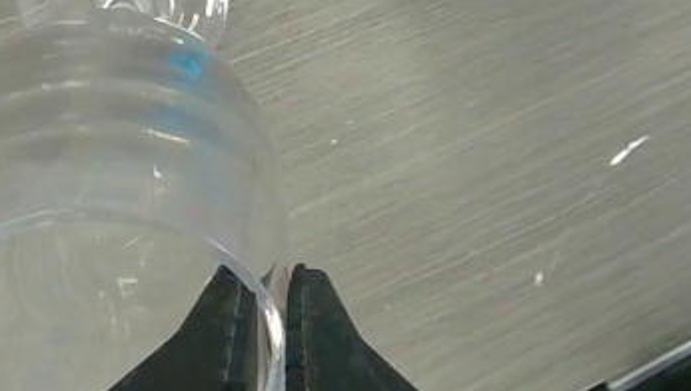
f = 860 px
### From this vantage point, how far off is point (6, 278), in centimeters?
Roughly 14.5cm from the viewpoint.

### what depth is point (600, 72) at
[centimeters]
Roughly 47.8cm.

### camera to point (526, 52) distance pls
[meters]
I'd estimate 0.453m.

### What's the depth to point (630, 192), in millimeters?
519mm.

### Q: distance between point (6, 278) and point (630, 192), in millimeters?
Roughly 436mm.

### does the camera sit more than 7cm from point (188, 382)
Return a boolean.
true

